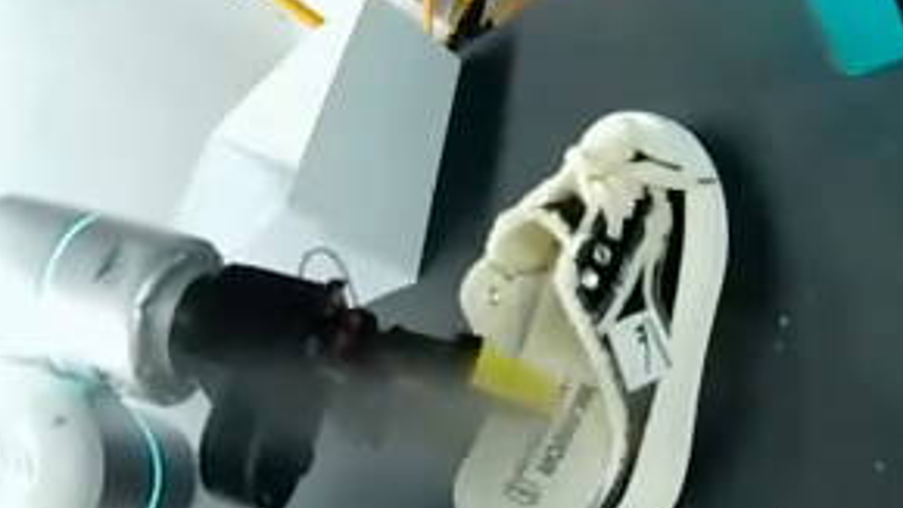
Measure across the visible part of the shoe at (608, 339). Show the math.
Real size ≈ 12.2 cm
Edge pixels: (466, 313), (702, 357)
Size in pixels = √((702 - 466)² + (357 - 313)²) = 240 px
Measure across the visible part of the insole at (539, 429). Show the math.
Real size ≈ 6.0 cm
Edge pixels: (495, 409), (610, 462)
Size in pixels = √((610 - 495)² + (462 - 409)²) = 127 px
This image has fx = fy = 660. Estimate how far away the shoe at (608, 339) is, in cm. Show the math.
Depth = focal length × real size / size in pixels = 660 × 12.2 / 240 = 33.5 cm
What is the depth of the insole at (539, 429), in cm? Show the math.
Depth = focal length × real size / size in pixels = 660 × 6.0 / 127 = 31.2 cm
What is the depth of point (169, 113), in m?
1.628
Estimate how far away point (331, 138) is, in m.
0.535
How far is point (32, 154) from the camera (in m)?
1.316
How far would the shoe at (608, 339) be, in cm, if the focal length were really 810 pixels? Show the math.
Depth = focal length × real size / size in pixels = 810 × 12.2 / 240 = 41.2 cm
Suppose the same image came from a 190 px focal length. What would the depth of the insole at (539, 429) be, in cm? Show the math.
Depth = focal length × real size / size in pixels = 190 × 6.0 / 127 = 9.0 cm
